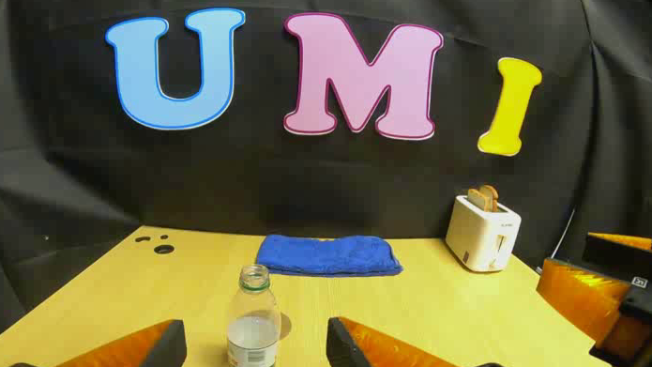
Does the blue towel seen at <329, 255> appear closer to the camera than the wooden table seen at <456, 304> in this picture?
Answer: Nope.
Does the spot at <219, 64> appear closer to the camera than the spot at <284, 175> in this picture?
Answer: Yep.
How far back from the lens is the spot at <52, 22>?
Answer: Approx. 43.1 cm.
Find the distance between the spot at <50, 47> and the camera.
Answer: Approx. 46.0 cm.
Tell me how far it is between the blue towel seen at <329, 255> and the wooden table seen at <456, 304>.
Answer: Approx. 33.0 cm.
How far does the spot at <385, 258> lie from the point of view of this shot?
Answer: Approx. 70.5 cm.
